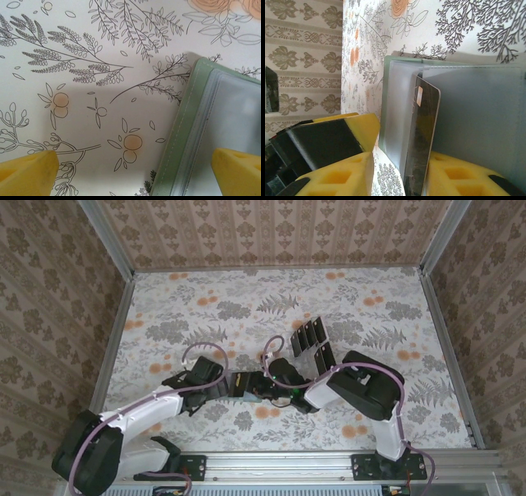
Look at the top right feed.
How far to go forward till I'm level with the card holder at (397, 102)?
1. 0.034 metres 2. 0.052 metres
2
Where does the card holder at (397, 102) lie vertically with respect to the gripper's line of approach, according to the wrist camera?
Up by 0.010 metres
